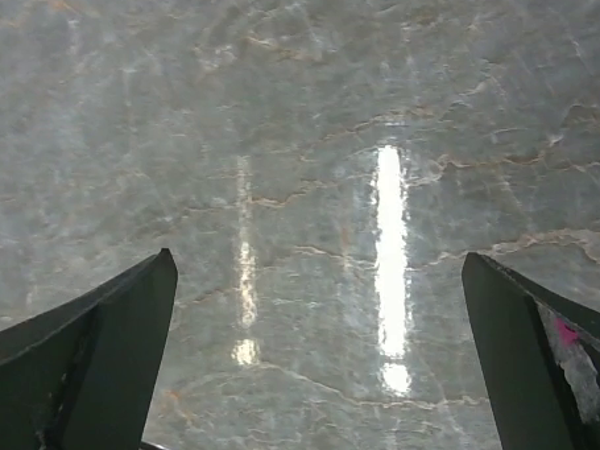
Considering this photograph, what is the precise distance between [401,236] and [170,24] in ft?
0.60

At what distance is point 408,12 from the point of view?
22.7cm

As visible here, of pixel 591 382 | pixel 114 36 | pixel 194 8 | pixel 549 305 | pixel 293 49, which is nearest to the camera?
pixel 591 382

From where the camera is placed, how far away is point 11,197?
404 mm

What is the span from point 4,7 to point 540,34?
373mm

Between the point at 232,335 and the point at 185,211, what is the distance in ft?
0.26

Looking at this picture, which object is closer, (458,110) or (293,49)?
(458,110)

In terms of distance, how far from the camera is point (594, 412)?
0.260 ft

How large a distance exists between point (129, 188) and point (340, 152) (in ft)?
0.50

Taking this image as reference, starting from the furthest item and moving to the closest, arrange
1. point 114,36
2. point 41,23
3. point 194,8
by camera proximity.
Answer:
point 41,23 > point 114,36 > point 194,8

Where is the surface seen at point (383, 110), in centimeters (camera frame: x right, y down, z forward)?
(3.9, -5.4, 24.0)

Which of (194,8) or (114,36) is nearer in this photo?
(194,8)

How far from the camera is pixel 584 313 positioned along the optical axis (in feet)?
0.32

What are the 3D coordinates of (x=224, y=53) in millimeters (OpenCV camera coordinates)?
(-42, -95, 283)

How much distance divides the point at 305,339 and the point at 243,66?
0.15 meters

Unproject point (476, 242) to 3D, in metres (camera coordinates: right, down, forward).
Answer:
(0.079, 0.008, 0.226)

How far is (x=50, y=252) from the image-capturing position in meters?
0.39

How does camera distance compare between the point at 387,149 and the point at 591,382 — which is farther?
the point at 387,149

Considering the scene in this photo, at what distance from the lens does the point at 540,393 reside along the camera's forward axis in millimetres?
99

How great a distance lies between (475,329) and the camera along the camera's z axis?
14.1cm

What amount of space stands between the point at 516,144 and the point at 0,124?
37.5 centimetres

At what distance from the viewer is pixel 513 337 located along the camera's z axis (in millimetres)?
111

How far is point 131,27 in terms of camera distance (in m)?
0.32
